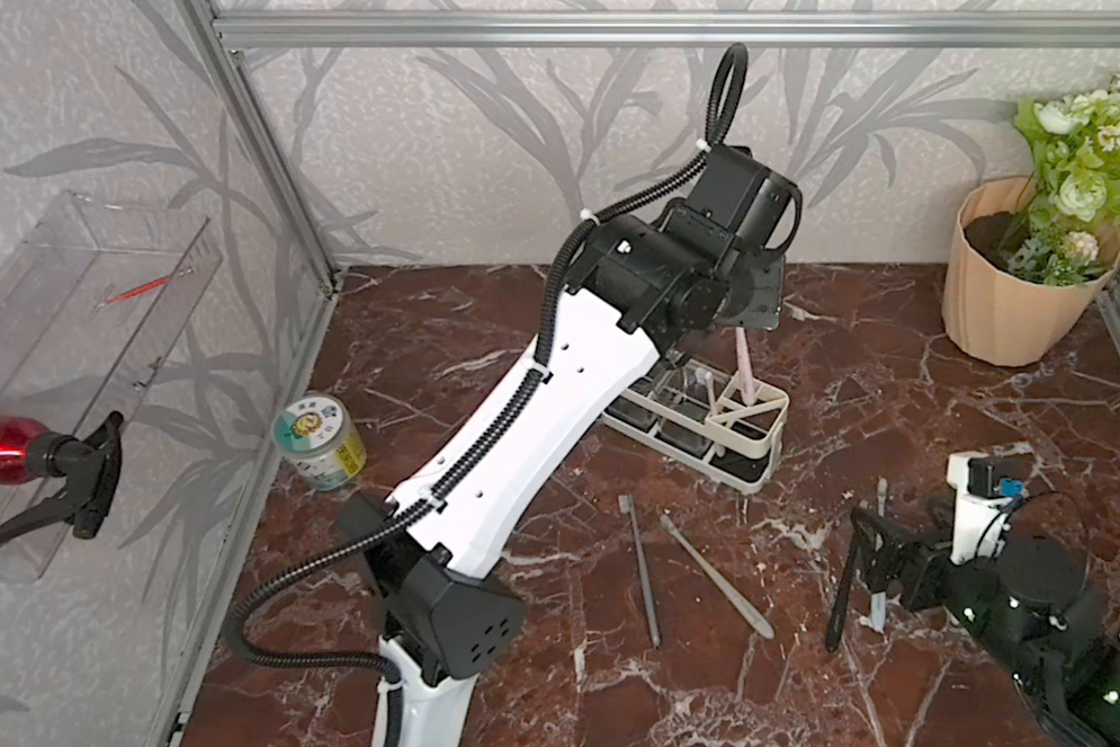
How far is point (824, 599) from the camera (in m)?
0.911
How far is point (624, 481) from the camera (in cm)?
100.9
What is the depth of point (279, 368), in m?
1.161
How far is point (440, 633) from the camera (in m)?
0.473
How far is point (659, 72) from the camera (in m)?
1.029
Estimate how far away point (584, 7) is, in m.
0.960
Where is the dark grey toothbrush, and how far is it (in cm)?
(625, 506), 98.0 cm
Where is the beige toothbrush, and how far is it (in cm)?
(752, 613), 89.1 cm
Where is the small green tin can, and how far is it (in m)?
(314, 434), 0.954 m
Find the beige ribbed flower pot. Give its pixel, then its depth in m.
(993, 312), 1.025 m
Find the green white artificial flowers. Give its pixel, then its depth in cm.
(1099, 180), 93.3 cm
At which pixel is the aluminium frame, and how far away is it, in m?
(1051, 26), 0.976 m
